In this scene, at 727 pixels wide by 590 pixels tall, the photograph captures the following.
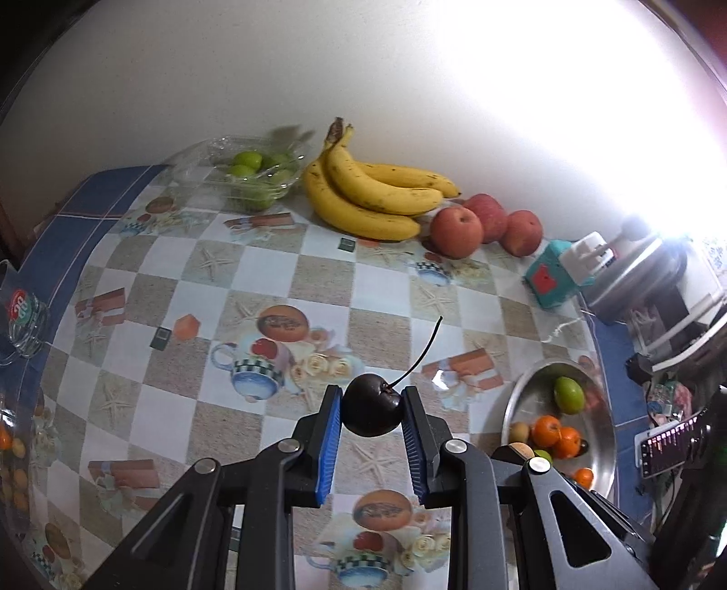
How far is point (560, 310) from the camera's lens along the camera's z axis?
387mm

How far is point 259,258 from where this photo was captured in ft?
0.979

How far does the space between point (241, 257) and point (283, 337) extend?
0.115 metres

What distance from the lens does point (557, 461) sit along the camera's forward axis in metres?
0.254

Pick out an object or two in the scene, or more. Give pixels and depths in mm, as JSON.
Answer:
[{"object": "checked tablecloth", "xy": [317, 282], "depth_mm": 301}]

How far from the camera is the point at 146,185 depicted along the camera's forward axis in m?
0.326

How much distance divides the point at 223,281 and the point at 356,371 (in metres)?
0.174

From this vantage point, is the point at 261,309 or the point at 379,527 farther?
the point at 261,309

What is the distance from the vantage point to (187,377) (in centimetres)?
21.9

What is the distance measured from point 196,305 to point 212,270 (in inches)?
1.81

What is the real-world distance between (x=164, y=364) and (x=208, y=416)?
72 mm

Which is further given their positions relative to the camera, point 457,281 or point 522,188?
point 522,188

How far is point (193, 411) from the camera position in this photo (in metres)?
0.206

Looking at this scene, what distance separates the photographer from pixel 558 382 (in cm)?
29.1

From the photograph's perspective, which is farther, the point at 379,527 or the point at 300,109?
the point at 300,109

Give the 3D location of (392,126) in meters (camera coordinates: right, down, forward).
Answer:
(0.036, -0.293, 0.348)

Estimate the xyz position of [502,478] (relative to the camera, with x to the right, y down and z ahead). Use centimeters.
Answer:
(3.9, 4.6, 6.5)

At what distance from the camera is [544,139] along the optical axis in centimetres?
33.2
